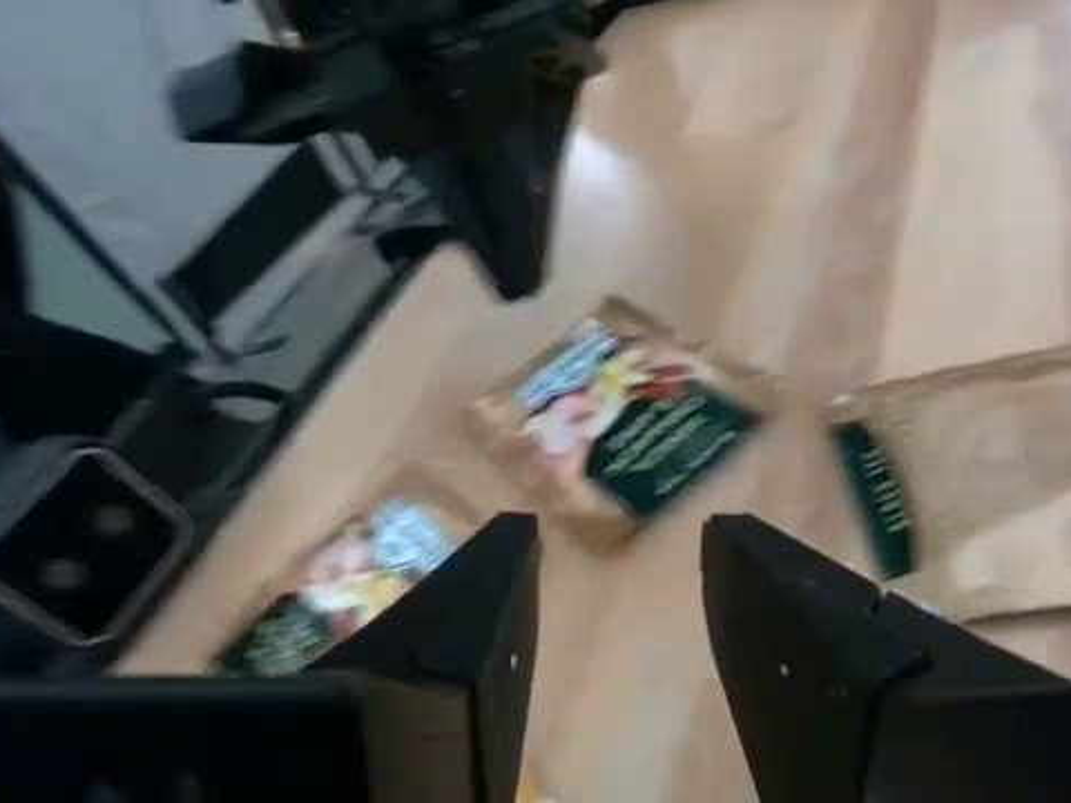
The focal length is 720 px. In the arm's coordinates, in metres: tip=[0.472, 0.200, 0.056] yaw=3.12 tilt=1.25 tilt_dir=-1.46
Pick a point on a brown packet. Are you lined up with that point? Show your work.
Brown packet: at (628, 409)
Going straight down, the gripper lands at: (703, 698)
Offset right in the picture ≈ -0.007 m
Offset up in the picture ≈ 0.086 m
Picture right, in the arm's axes = (cos(yaw), sin(yaw)) = (cos(3.12), sin(3.12)) = (-1.000, 0.022)
Picture up, in the arm's axes = (-sin(yaw), cos(yaw)) = (-0.022, -1.000)
Move = offset right · picture right + offset up · picture up = -0.007 · (-1.000, 0.022) + 0.086 · (-0.022, -1.000) = (0.005, -0.086) m
New position = tip + move = (0.472, 0.200) + (0.005, -0.086) = (0.477, 0.114) m
Distance to move = √(0.005² + (-0.086)²) = 0.086 m
Lined up (within 0.02 m)? 0.086 ≥ 0.02, so no
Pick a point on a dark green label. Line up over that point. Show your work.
Dark green label: at (875, 489)
Going straight down, the gripper lands at: (703, 698)
Offset right in the picture ≈ 0.046 m
Offset up in the picture ≈ 0.040 m
Picture right, in the arm's axes = (cos(yaw), sin(yaw)) = (cos(3.12), sin(3.12)) = (-1.000, 0.022)
Picture up, in the arm's axes = (-sin(yaw), cos(yaw)) = (-0.022, -1.000)
Move = offset right · picture right + offset up · picture up = 0.046 · (-1.000, 0.022) + 0.040 · (-0.022, -1.000) = (-0.047, -0.039) m
New position = tip + move = (0.472, 0.200) + (-0.047, -0.039) = (0.425, 0.161) m
Distance to move = √((-0.047)² + (-0.039)²) = 0.061 m
Lined up to begin with (within 0.02 m)? 0.061 ≥ 0.02, so no
